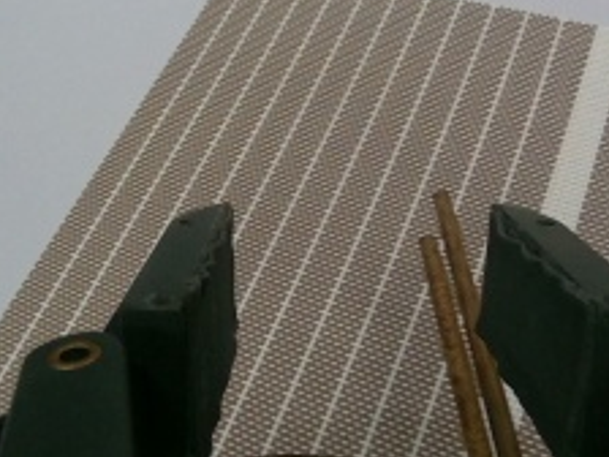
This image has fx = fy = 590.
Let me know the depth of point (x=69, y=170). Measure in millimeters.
221mm
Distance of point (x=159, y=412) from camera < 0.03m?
Nope
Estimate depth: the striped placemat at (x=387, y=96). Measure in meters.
0.212m
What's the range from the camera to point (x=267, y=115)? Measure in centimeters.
21.7cm
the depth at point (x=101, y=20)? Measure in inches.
10.0in
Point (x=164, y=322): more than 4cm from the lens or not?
Yep
